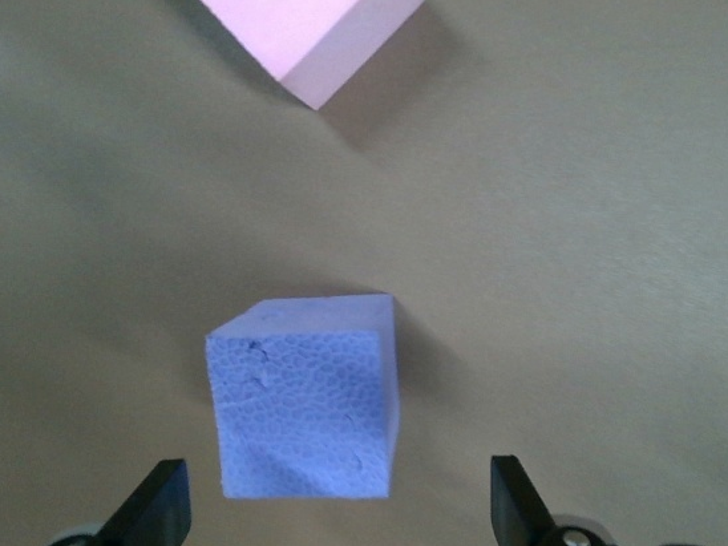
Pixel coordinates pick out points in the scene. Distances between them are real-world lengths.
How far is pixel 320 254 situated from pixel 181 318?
2.81 inches

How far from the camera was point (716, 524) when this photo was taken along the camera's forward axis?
0.23m

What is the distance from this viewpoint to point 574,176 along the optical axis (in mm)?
207

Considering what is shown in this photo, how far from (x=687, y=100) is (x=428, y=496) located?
202 mm

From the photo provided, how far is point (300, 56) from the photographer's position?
155mm

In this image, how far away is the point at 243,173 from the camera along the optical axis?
0.22 metres

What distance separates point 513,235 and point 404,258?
4.7 centimetres

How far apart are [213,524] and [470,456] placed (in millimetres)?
132

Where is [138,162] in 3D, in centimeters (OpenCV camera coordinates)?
(-9.8, -4.8, 22.6)

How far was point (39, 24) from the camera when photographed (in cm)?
22.1

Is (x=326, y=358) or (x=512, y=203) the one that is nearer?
(x=326, y=358)

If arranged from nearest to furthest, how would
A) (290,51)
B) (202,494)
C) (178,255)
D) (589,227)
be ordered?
(290,51) < (589,227) < (178,255) < (202,494)

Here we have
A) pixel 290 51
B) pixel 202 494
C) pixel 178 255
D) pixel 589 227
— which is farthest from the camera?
pixel 202 494

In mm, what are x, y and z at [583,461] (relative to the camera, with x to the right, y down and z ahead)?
(99, 85, 227)

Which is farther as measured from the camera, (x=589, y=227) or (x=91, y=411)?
(x=91, y=411)

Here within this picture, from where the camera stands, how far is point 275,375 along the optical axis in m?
0.16

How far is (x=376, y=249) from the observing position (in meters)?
0.22

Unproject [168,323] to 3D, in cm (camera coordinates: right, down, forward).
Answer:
(-9.0, 2.3, 23.7)

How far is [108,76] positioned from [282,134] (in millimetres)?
80

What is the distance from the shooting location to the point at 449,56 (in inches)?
8.07

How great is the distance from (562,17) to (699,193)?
8.9 centimetres

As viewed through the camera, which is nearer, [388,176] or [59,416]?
[388,176]

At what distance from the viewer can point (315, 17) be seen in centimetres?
15.2
